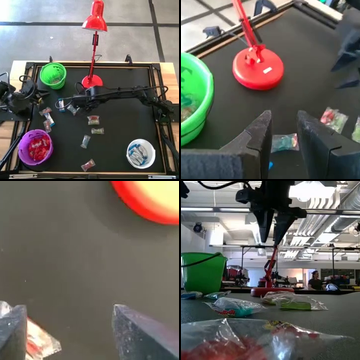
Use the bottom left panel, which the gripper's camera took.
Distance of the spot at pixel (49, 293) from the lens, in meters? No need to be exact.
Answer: ~0.24 m
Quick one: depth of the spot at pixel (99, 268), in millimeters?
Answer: ~251 mm
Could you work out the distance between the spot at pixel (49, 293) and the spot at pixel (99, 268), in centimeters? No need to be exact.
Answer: ~6 cm
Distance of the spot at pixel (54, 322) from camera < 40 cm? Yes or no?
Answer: yes
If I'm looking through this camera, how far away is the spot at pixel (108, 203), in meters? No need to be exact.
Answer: ~0.25 m
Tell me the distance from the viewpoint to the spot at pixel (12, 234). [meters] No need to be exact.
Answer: ~0.23 m
